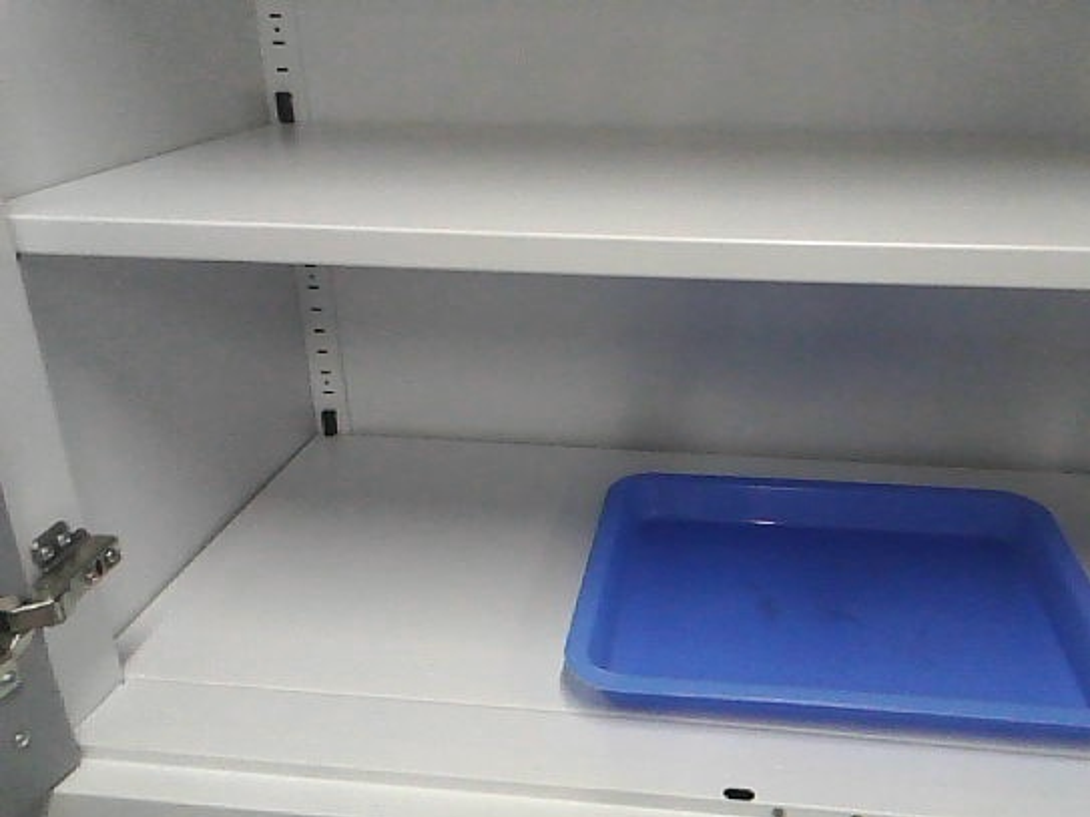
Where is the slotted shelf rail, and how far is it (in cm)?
(280, 43), 79.8 cm
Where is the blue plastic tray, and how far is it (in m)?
(880, 599), 0.678 m
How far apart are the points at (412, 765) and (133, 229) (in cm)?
31.7
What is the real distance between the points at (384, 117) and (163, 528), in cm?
37.8
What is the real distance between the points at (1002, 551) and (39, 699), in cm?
63.1
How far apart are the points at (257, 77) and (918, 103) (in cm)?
52.2
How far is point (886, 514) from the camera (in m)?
0.76
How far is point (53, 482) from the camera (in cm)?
52.6
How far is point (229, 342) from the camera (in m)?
0.77
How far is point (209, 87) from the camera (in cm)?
71.7
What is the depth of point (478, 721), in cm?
57.6
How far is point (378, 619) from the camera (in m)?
0.67
